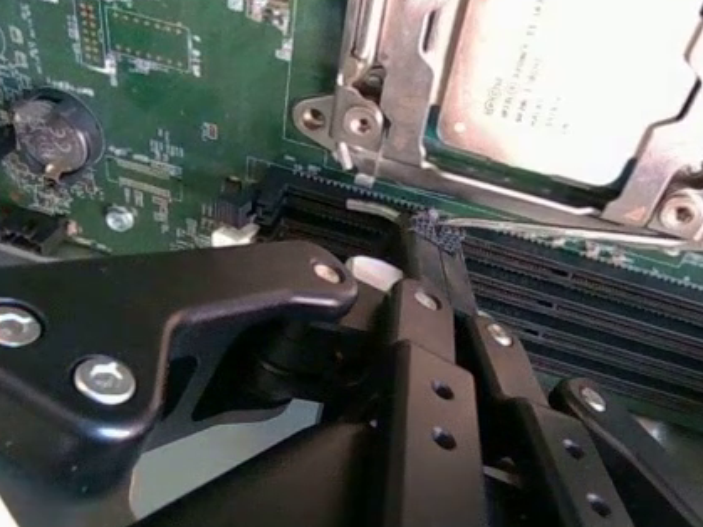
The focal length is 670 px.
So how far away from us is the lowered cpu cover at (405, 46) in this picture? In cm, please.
Roughly 13.0 cm.

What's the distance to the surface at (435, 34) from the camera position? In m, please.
Depth: 0.127 m.

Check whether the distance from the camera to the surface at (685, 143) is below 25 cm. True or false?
True

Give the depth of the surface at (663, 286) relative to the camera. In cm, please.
It's 15.3 cm away.

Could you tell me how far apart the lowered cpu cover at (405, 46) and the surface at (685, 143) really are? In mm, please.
~57 mm

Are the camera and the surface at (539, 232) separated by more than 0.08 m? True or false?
True

